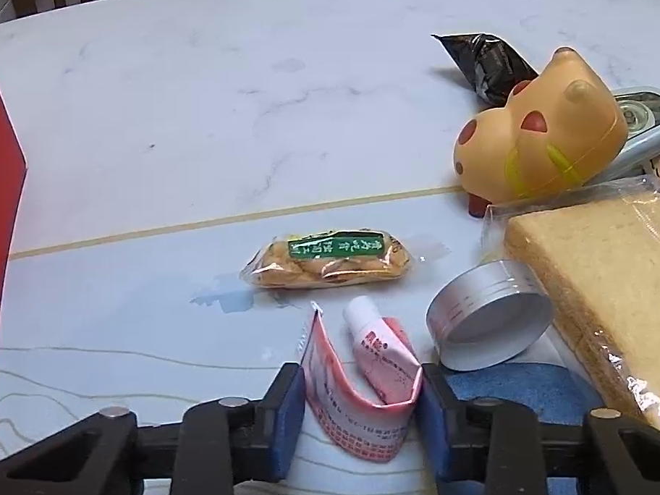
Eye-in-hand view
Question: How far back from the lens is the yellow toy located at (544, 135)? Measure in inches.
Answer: Depth: 7.5 inches.

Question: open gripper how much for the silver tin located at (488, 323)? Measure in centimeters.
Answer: Around 3.6 centimeters, I'd say.

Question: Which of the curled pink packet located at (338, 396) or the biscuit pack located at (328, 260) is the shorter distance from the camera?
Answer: That's the curled pink packet.

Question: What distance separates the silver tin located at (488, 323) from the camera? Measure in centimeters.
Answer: It's 16.0 centimeters away.

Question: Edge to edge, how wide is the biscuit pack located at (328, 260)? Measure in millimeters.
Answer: 19 millimeters, roughly.

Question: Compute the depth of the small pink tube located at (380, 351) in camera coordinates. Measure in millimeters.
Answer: 146 millimeters from the camera.

